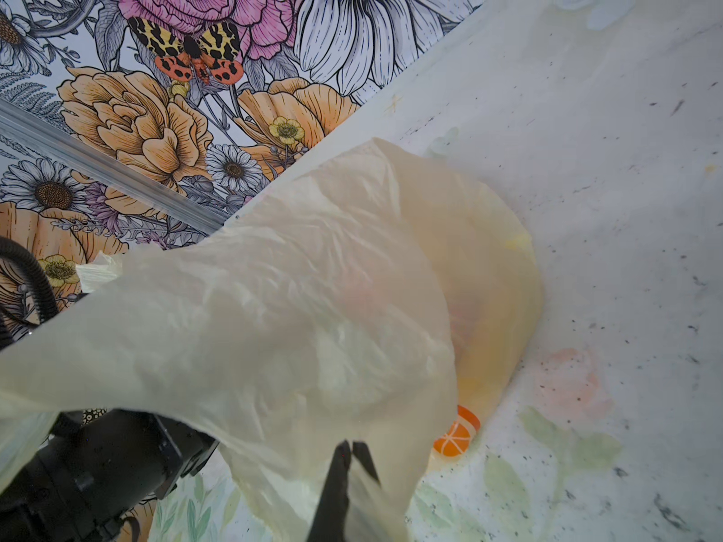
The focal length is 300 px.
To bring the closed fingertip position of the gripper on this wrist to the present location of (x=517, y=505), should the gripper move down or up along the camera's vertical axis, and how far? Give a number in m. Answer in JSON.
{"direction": "down", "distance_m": 0.086}

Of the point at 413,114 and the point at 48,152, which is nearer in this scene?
the point at 413,114

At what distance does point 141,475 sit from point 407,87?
0.482 meters

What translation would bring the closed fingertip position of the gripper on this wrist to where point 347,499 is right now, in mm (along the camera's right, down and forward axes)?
(1, -7, -25)

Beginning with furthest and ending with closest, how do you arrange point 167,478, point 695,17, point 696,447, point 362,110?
point 362,110, point 695,17, point 167,478, point 696,447

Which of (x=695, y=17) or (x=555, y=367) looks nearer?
(x=555, y=367)

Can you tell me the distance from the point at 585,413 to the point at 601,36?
0.943 ft

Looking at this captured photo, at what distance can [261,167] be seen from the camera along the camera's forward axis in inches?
26.04

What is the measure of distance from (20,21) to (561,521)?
815mm

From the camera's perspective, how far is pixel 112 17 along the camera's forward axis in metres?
0.435

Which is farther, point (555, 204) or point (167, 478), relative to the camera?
point (555, 204)

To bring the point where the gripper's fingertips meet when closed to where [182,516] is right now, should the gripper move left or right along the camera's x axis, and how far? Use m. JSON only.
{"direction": "left", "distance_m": 0.274}

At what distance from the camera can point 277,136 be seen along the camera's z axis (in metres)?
0.595

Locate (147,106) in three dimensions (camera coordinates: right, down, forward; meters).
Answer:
(-0.387, -0.276, 0.547)

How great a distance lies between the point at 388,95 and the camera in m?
0.463

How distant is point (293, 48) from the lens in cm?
46.3

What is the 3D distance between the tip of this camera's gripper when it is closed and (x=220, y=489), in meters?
0.430

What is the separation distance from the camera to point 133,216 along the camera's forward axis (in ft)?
2.216

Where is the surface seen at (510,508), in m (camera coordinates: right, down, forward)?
(0.097, 0.145, 0.194)

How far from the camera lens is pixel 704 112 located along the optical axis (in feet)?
0.685

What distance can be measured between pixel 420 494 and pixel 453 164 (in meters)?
0.290

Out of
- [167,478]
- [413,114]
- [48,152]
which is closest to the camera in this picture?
[167,478]

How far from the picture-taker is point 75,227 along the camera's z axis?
0.589 m

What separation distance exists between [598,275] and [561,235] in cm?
3.7

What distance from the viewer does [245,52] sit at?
0.469m

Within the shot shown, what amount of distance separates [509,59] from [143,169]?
2.381 feet

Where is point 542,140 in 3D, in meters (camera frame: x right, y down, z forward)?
(0.156, -0.105, 0.275)
